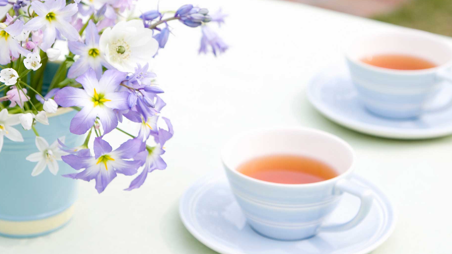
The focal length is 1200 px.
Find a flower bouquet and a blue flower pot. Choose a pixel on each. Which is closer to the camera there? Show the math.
Flower bouquet: at (35, 58), depth ≈ 74.2 cm
Blue flower pot: at (16, 182), depth ≈ 84.6 cm
Depths: 74.2 < 84.6
Closer: flower bouquet
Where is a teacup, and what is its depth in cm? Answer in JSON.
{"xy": [293, 198], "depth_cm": 81.4}
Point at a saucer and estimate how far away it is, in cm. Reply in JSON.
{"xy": [264, 250], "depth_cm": 83.0}
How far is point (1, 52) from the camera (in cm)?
74.6
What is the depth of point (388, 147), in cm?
97.3
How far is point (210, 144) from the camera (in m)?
0.976
